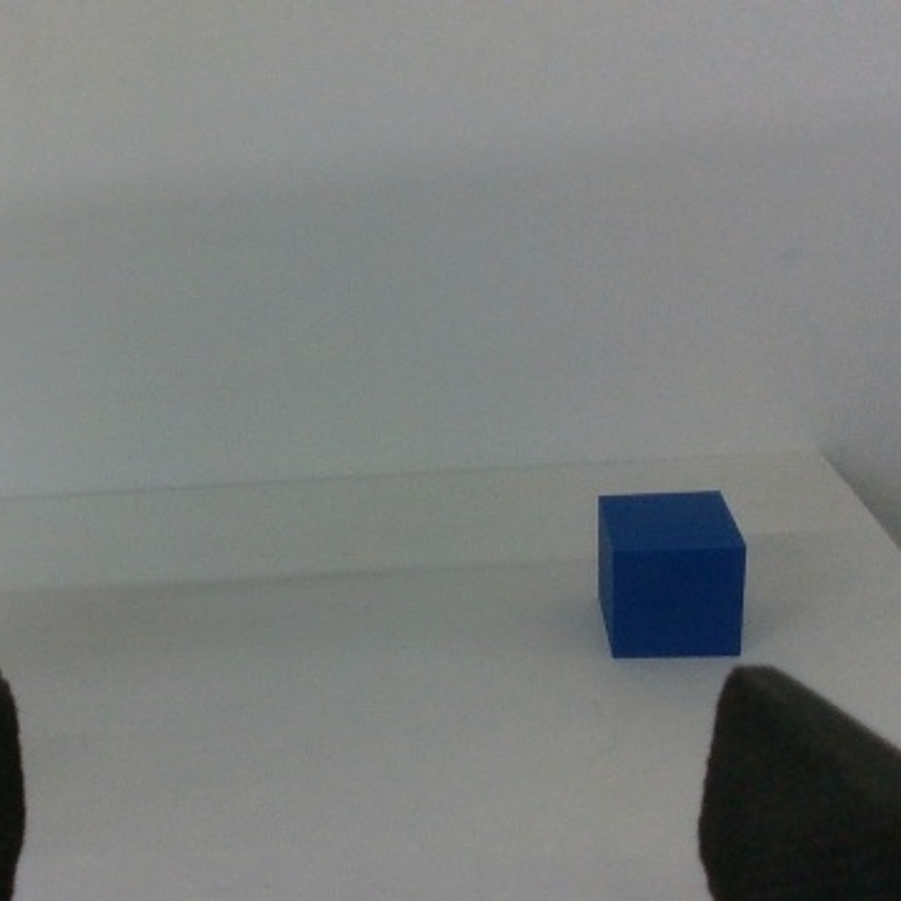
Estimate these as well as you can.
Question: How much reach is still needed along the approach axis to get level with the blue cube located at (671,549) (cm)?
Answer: 30.0 centimeters

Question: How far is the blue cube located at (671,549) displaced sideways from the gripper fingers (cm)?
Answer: right by 13.5 centimeters

